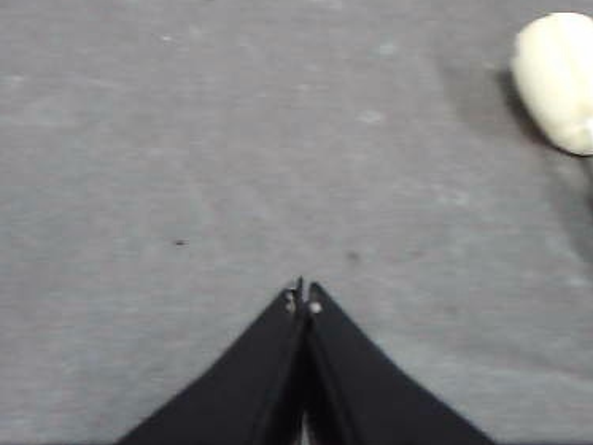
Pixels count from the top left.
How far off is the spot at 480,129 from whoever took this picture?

38.6 cm

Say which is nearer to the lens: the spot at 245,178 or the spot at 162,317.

the spot at 162,317

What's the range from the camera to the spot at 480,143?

37.6 cm

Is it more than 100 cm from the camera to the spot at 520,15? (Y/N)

N

